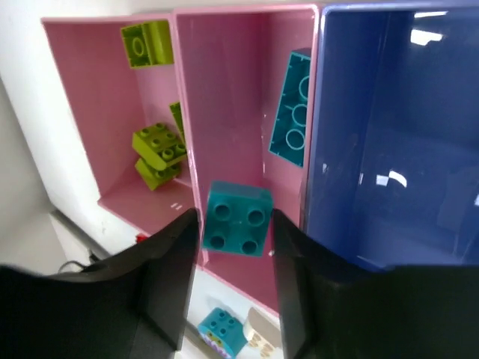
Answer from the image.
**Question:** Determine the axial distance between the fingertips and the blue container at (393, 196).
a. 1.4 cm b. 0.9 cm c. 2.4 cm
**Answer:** c

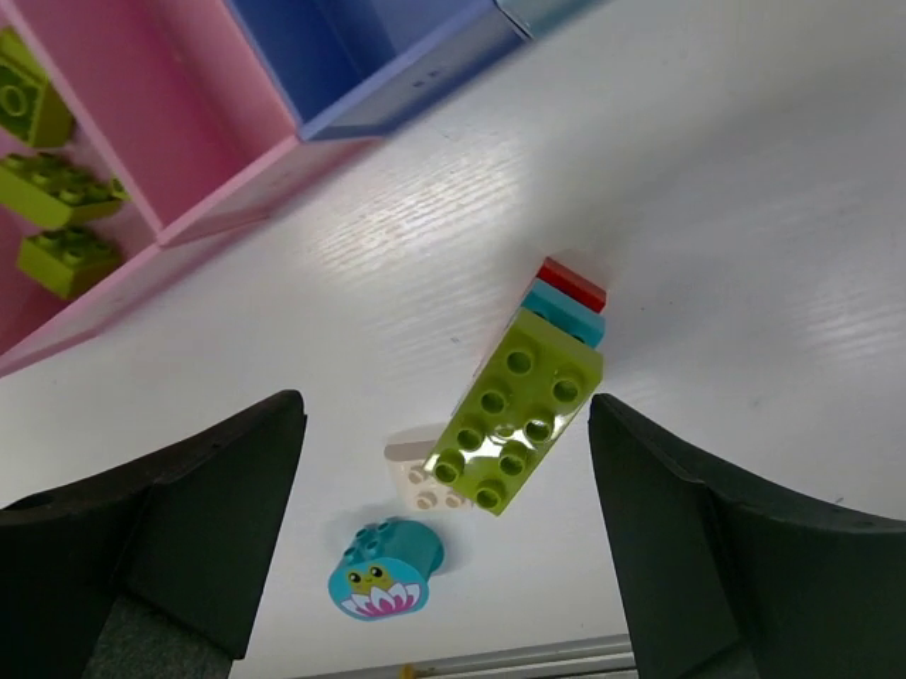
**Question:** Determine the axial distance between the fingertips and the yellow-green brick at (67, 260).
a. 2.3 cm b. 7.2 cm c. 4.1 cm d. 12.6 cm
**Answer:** d

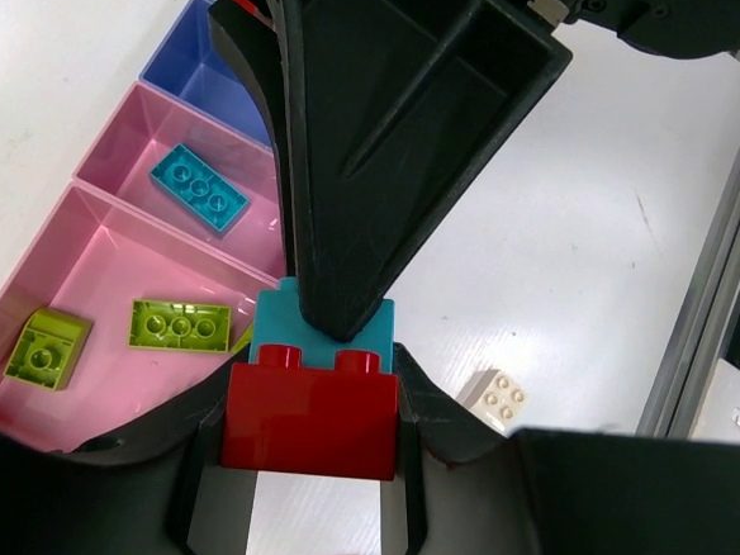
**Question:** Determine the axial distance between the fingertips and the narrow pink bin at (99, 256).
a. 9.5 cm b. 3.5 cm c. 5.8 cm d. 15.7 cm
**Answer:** d

